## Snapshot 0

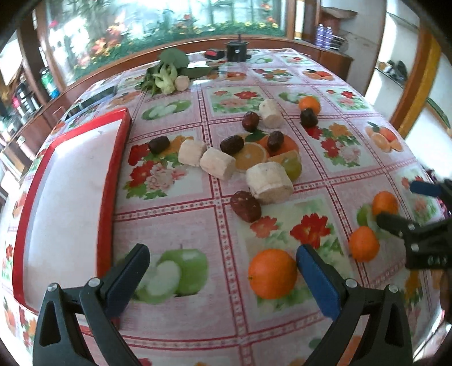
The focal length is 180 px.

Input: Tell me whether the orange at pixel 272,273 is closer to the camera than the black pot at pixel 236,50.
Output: yes
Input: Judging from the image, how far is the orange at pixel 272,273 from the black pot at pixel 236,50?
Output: 50.8 centimetres
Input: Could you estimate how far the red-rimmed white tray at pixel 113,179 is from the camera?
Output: 16.0 centimetres
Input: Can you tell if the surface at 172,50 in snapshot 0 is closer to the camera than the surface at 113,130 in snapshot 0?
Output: no
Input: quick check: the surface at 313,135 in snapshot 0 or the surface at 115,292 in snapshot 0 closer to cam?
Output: the surface at 115,292 in snapshot 0
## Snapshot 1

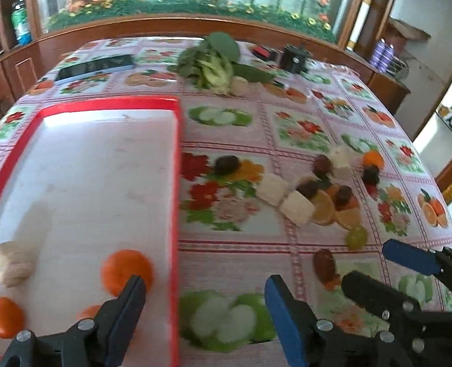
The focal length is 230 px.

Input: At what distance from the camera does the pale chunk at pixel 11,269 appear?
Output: 10.5 centimetres
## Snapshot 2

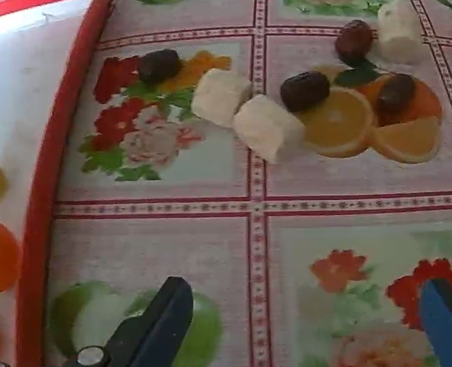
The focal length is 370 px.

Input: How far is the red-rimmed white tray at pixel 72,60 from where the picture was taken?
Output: 19.3 centimetres
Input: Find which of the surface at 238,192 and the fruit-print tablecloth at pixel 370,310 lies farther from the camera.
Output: the surface at 238,192
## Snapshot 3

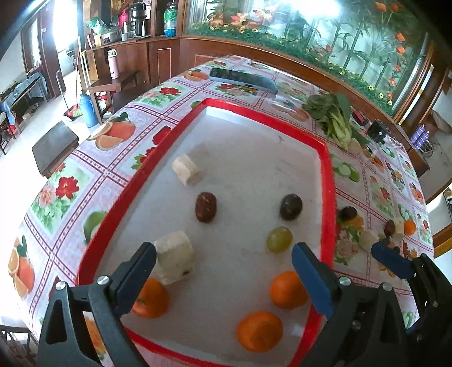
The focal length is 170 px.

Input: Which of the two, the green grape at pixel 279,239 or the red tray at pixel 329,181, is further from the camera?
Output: the red tray
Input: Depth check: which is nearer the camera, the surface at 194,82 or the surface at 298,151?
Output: the surface at 298,151
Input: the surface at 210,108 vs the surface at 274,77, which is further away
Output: the surface at 274,77
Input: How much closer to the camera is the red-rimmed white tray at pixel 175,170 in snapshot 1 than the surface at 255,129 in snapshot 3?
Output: 5.8 centimetres
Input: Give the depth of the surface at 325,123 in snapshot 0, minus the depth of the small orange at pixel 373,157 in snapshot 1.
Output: -4.6 centimetres
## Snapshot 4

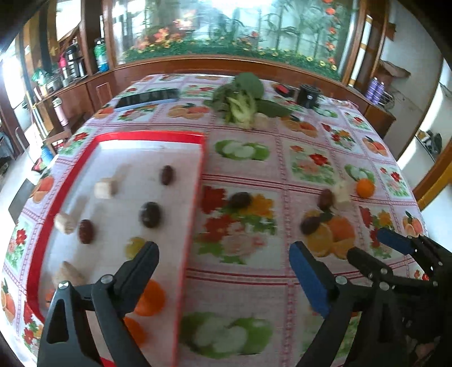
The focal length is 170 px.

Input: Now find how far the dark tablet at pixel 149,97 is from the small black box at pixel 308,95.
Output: 41.5 centimetres
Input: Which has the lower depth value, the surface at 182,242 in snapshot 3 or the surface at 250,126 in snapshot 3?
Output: the surface at 182,242 in snapshot 3
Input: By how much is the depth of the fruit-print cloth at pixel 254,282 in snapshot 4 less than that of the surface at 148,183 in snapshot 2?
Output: 3.2 centimetres
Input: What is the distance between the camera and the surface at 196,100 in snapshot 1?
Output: 31.8 centimetres
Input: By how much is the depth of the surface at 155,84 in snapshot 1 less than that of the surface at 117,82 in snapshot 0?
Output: 5.7 centimetres
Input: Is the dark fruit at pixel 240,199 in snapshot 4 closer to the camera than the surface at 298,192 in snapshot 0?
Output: no
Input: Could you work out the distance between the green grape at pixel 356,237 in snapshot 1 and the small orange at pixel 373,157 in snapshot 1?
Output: 14.7 centimetres
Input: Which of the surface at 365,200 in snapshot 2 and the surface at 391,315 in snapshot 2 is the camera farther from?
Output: the surface at 365,200 in snapshot 2
